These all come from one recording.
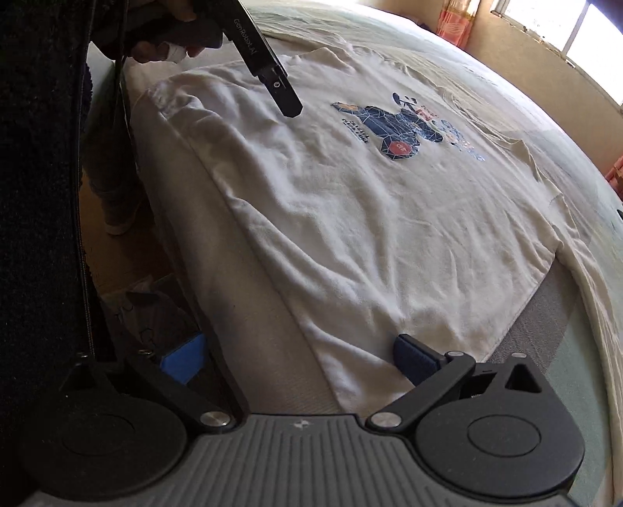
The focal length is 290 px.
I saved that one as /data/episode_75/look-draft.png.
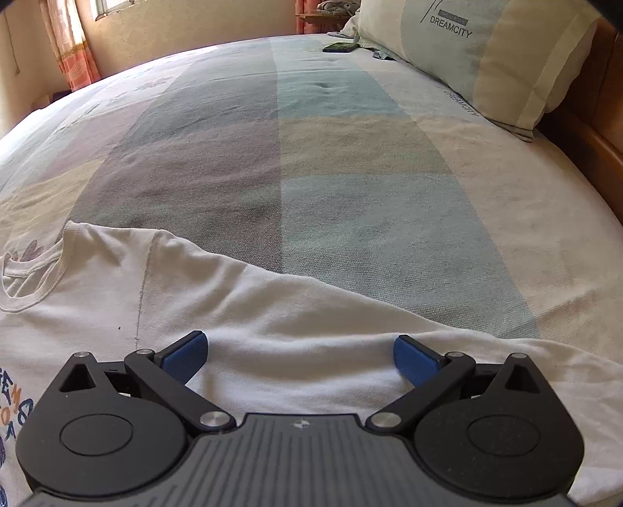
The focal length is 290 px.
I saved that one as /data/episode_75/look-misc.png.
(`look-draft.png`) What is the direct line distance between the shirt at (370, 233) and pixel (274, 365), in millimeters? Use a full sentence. The direct distance between the shirt at (370, 233) and pixel (274, 365) works out to 104 millimetres.
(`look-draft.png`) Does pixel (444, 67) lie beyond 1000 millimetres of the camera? no
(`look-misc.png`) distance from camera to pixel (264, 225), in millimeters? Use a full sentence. The image puts pixel (264, 225) at a depth of 217 millimetres.
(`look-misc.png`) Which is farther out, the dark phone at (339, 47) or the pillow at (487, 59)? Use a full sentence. Ranking the dark phone at (339, 47) and the pillow at (487, 59) by depth, the farther comes out as the dark phone.
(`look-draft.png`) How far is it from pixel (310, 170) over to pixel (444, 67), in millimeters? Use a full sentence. The direct distance between pixel (310, 170) and pixel (444, 67) works out to 711 millimetres.
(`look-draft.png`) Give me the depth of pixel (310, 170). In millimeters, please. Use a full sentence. The distance between the lens and pixel (310, 170) is 210 millimetres.
